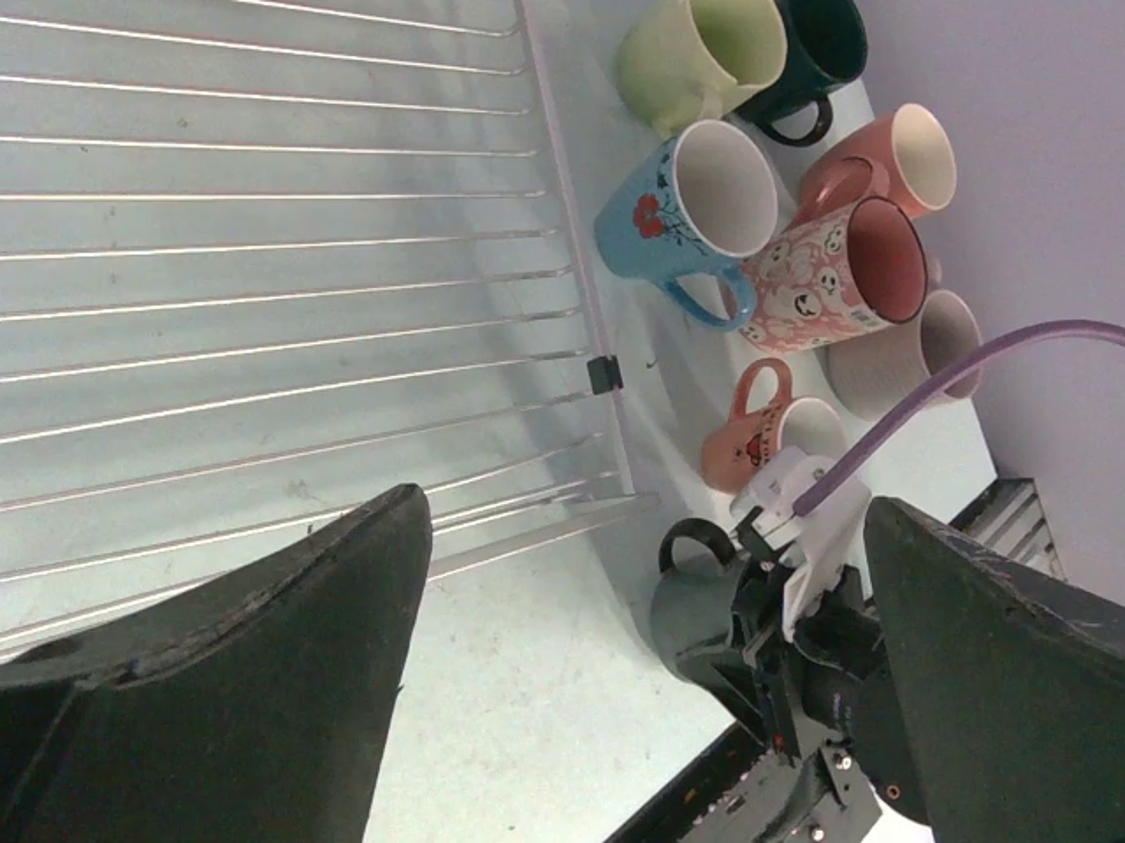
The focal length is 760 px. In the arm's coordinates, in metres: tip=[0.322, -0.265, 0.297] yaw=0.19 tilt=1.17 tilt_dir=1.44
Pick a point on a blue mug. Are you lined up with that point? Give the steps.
Blue mug: pixel (723, 202)
Where the gripper would land if lowered straight down: (310, 547)
Offset right in the image ≈ 0.216 m
Offset up in the image ≈ 0.219 m
Image right, in the arm's axes = (cos(yaw), sin(yaw)) = (cos(0.19), sin(0.19)) = (0.982, 0.189)
Image up, in the arm's axes = (-sin(yaw), cos(yaw)) = (-0.189, 0.982)
Move = offset right × image right + offset up × image up = 0.216 × (0.982, 0.189) + 0.219 × (-0.189, 0.982) = (0.171, 0.256) m
Target = tip + move = (0.322, -0.265) + (0.171, 0.256) = (0.493, -0.009) m
Length of the move = √(0.171² + 0.256²) = 0.308 m
Lined up (within 0.02 m)? 0.308 ≥ 0.02, so no
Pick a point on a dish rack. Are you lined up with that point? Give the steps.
Dish rack: pixel (252, 311)
Where the gripper would land if lowered straight down: (310, 547)
Offset right in the image ≈ -0.037 m
Offset up in the image ≈ 0.116 m
Image right, in the arm's axes = (cos(yaw), sin(yaw)) = (cos(0.19), sin(0.19)) = (0.982, 0.189)
Image up, in the arm's axes = (-sin(yaw), cos(yaw)) = (-0.189, 0.982)
Move = offset right × image right + offset up × image up = -0.037 × (0.982, 0.189) + 0.116 × (-0.189, 0.982) = (-0.058, 0.107) m
Target = tip + move = (0.322, -0.265) + (-0.058, 0.107) = (0.264, -0.158) m
Length of the move = √((-0.058)² + 0.107²) = 0.122 m
Lined up (within 0.02 m)? 0.122 ≥ 0.02, so no
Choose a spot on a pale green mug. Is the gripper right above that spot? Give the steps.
Pale green mug: pixel (702, 53)
Where the gripper would land if lowered straight down: (310, 547)
Offset right in the image ≈ 0.185 m
Offset up in the image ≈ 0.302 m
Image right, in the arm's axes = (cos(yaw), sin(yaw)) = (cos(0.19), sin(0.19)) = (0.982, 0.189)
Image up, in the arm's axes = (-sin(yaw), cos(yaw)) = (-0.189, 0.982)
Move = offset right × image right + offset up × image up = 0.185 × (0.982, 0.189) + 0.302 × (-0.189, 0.982) = (0.125, 0.332) m
Target = tip + move = (0.322, -0.265) + (0.125, 0.332) = (0.447, 0.067) m
Length of the move = √(0.125² + 0.332²) = 0.355 m
Lined up (within 0.02 m)? 0.355 ≥ 0.02, so no
